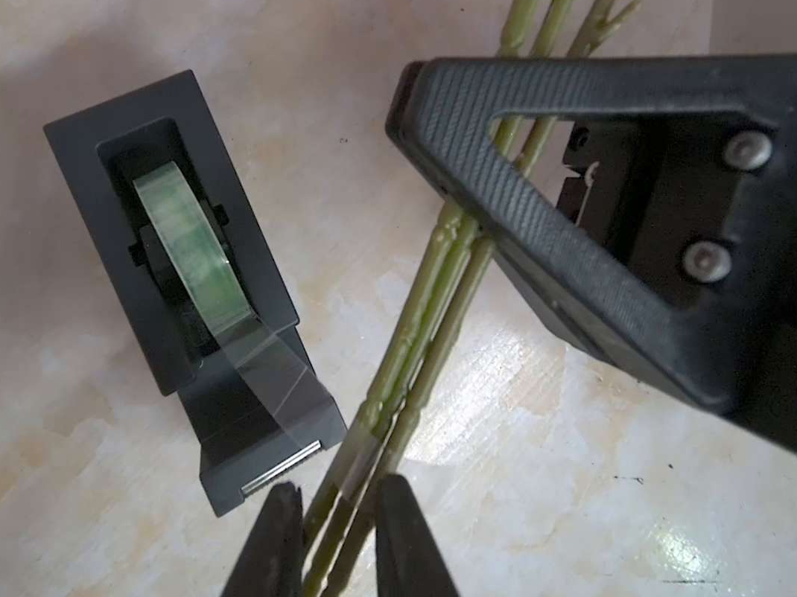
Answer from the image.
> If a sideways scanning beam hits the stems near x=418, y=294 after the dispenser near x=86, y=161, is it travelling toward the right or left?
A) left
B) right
B) right
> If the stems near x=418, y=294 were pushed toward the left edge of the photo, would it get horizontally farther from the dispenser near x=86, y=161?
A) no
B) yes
A) no
